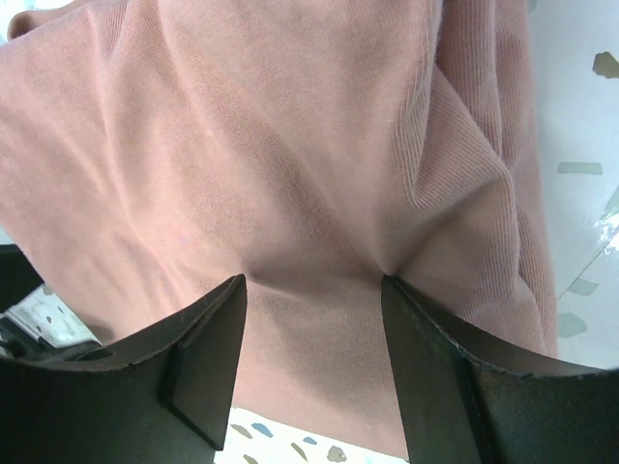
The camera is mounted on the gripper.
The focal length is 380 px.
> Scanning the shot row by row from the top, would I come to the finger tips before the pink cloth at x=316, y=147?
No.
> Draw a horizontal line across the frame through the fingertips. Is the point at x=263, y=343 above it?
No.
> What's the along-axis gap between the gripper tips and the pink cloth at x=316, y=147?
Approx. 1.4 cm.
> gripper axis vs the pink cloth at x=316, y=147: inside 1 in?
No.
